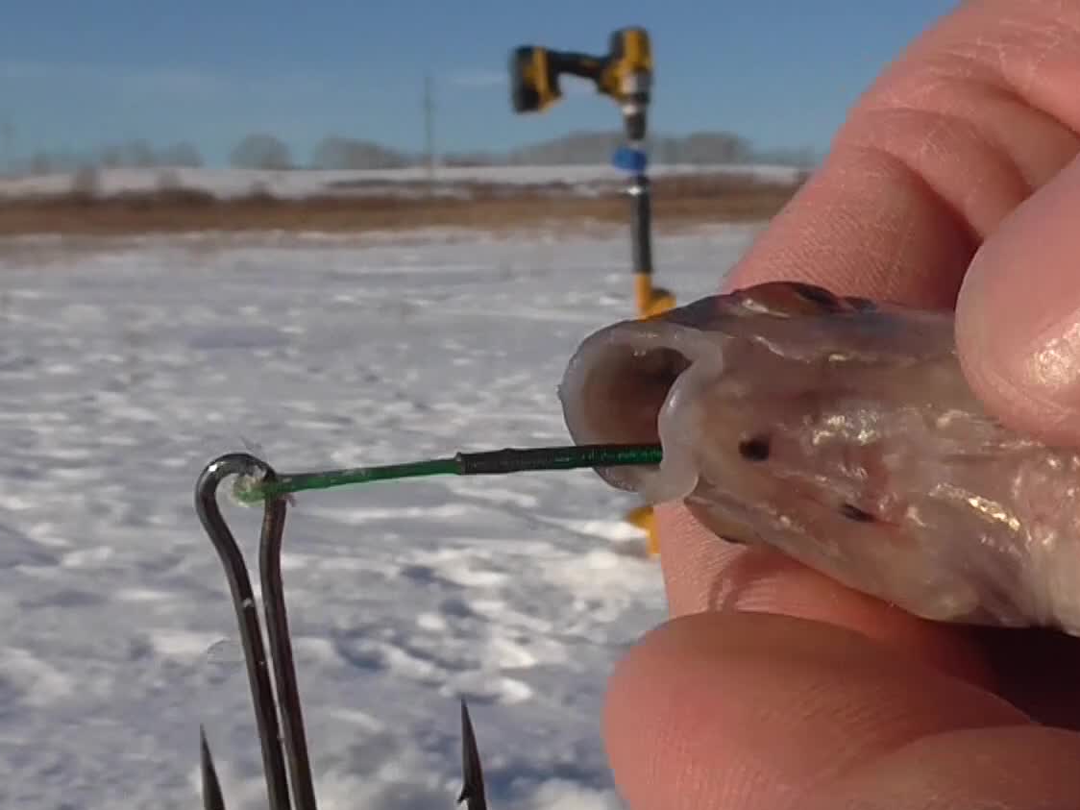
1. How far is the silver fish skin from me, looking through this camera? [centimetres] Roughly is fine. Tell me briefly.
18cm, roughly.
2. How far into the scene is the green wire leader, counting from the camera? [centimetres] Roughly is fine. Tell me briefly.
Estimated at 17cm.
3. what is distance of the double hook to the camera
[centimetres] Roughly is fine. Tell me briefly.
It's 17cm away.
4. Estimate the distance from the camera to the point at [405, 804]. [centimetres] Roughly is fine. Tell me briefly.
It's about 27cm away.
